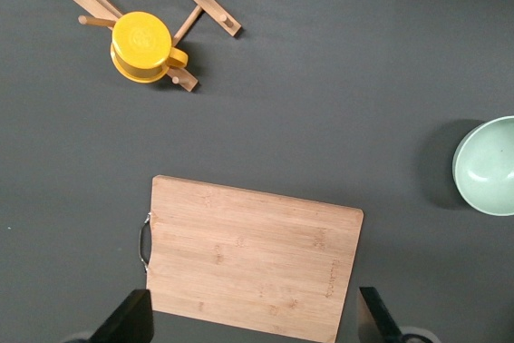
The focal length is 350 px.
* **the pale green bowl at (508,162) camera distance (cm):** 49.9
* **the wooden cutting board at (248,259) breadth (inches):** 12.8
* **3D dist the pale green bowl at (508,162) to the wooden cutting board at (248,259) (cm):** 41.2
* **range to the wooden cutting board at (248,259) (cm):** 56.6
